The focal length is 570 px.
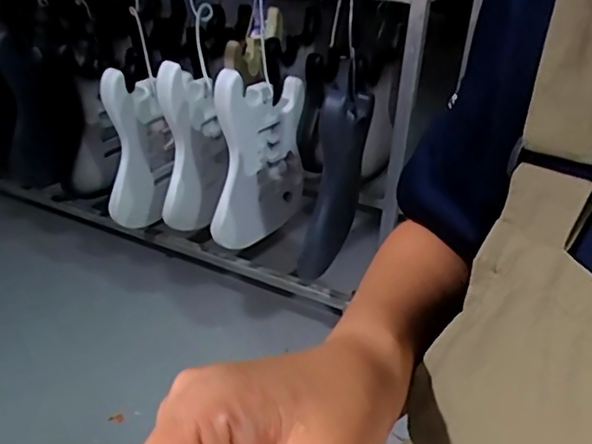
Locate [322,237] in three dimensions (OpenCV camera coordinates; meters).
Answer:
(0.055, 0.031, 1.165)

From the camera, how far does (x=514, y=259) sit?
20.4cm

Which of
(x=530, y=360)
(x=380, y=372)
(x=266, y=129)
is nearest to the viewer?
(x=530, y=360)

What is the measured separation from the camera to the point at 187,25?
1519 millimetres

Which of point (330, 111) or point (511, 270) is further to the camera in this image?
point (330, 111)

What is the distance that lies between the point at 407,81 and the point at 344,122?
0.135 meters

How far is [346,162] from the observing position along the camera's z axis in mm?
1128

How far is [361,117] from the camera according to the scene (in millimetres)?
1188

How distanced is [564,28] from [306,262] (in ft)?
3.251

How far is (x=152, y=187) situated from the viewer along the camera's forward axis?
1379 millimetres

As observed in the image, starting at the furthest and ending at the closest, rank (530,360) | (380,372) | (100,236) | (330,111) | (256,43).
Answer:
1. (100,236)
2. (256,43)
3. (330,111)
4. (380,372)
5. (530,360)

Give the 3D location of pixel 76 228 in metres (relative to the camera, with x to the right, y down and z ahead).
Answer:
(-0.686, 0.020, 1.789)

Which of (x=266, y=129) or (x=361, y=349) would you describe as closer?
(x=361, y=349)

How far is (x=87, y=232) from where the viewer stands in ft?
5.846

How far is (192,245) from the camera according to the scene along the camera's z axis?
4.963 feet

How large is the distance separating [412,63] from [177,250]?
2.743 feet

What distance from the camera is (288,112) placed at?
1228mm

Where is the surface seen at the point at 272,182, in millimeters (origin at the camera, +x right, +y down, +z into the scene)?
(-54, -91, 1323)

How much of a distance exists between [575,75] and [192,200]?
44.90 inches

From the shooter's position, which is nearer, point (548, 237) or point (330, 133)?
point (548, 237)

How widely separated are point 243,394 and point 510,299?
3.90 inches

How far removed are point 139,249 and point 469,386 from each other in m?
1.590

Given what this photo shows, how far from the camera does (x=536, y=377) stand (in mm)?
181
